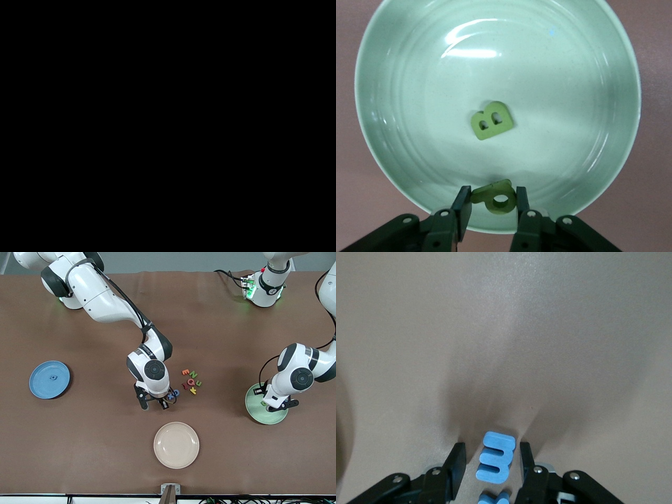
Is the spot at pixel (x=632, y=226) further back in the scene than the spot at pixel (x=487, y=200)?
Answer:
Yes.
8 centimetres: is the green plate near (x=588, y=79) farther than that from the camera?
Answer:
Yes.
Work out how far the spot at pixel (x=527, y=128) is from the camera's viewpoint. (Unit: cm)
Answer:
About 16.5 centimetres from the camera.
